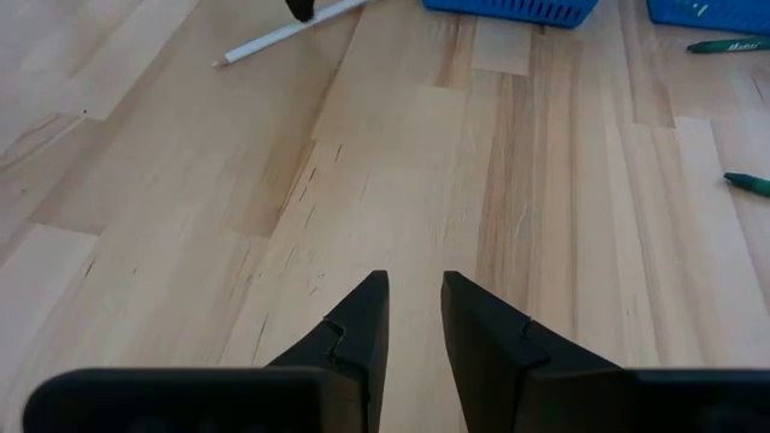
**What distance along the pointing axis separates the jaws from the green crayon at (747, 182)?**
About 124 millimeters

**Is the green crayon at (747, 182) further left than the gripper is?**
No

